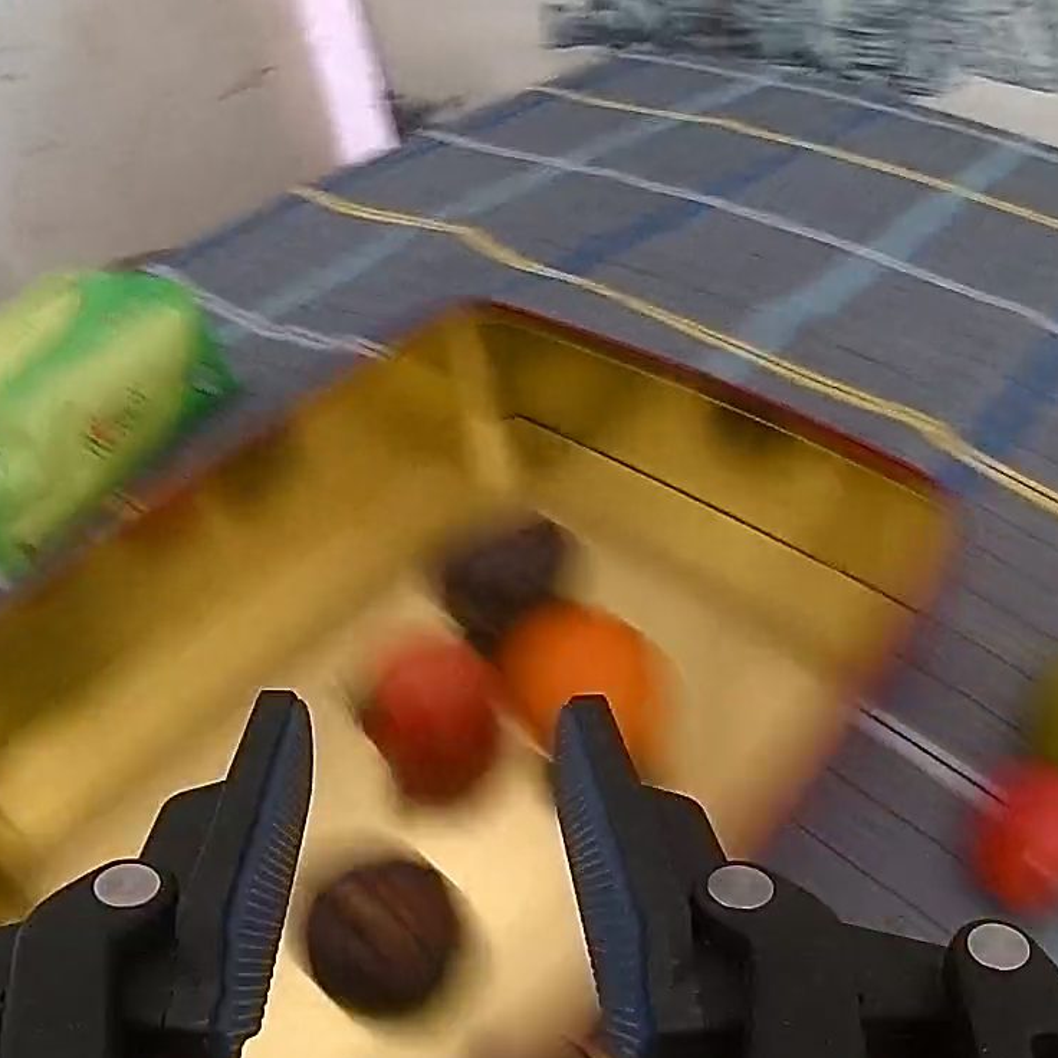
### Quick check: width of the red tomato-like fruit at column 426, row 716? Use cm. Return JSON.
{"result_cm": 3.3}

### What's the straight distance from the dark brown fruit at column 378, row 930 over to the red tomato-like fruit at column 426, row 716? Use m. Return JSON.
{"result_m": 0.052}

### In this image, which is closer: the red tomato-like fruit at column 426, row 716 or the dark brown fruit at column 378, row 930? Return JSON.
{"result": "dark brown fruit"}

